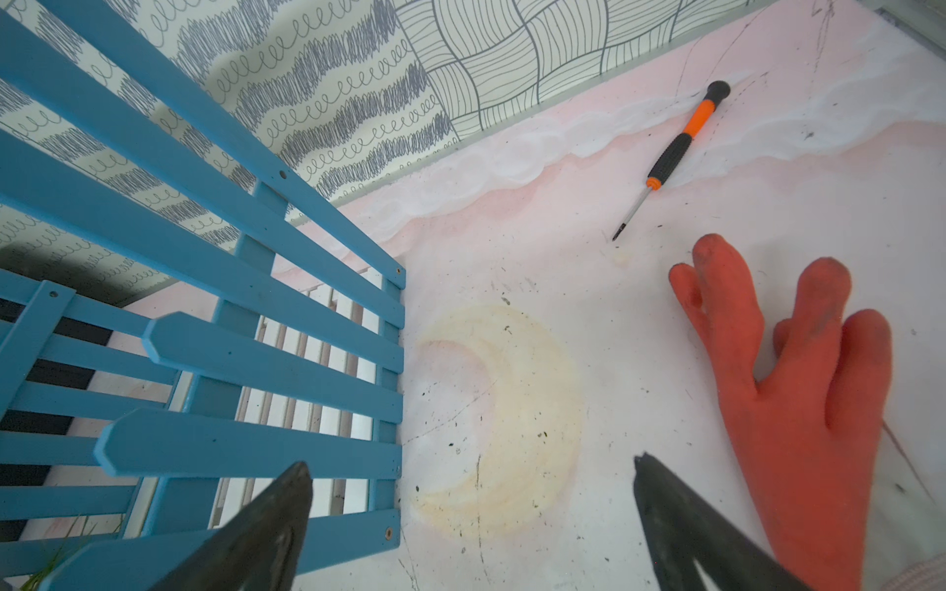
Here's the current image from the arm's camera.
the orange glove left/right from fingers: right 15cm
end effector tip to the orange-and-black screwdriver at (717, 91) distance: 31cm
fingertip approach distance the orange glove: 5cm
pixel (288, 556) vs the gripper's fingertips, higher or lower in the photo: lower
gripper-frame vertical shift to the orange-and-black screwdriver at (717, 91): up 10cm
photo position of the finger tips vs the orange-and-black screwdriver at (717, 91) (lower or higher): lower
